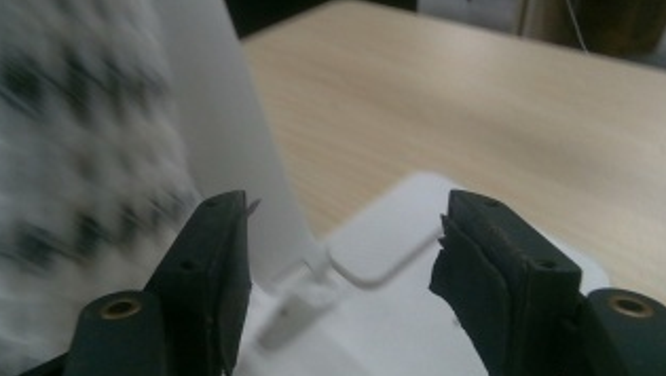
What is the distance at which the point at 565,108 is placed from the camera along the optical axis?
368mm

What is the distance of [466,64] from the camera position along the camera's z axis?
1.438 feet

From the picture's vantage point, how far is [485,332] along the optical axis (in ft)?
0.276

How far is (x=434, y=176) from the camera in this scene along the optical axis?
0.284 meters

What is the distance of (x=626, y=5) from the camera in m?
1.627

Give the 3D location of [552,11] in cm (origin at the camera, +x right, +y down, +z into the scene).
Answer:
(77.7, -62.7, 168.1)

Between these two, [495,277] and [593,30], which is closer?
[495,277]

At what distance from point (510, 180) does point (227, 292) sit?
0.266 m

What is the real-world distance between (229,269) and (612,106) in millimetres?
375

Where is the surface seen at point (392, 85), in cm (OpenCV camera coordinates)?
(5.2, -9.2, 41.7)

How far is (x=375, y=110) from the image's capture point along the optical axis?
1.264 ft

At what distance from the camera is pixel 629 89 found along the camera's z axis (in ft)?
1.254

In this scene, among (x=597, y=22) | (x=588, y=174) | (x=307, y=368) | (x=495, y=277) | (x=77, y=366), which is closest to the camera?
(x=77, y=366)

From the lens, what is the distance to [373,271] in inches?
9.09

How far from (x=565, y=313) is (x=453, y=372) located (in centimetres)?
13.6

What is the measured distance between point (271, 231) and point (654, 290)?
0.194 metres

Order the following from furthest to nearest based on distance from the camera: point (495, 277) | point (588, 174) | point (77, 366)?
point (588, 174)
point (495, 277)
point (77, 366)

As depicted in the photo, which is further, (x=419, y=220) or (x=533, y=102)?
(x=533, y=102)

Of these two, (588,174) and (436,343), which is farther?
(588,174)

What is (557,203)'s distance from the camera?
0.289 m

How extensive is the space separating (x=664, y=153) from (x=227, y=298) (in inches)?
13.43

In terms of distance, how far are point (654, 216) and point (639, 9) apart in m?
1.738

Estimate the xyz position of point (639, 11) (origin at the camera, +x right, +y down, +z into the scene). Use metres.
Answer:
(1.054, -0.609, 1.649)
